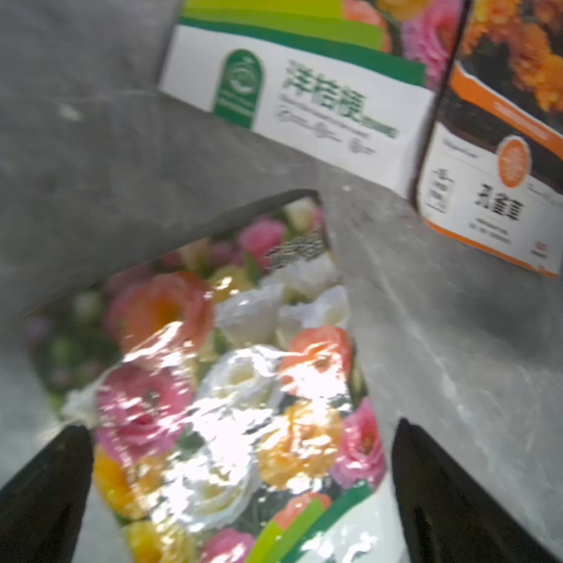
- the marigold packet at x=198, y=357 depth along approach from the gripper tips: 4 centimetres.
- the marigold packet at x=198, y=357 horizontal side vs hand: Left.
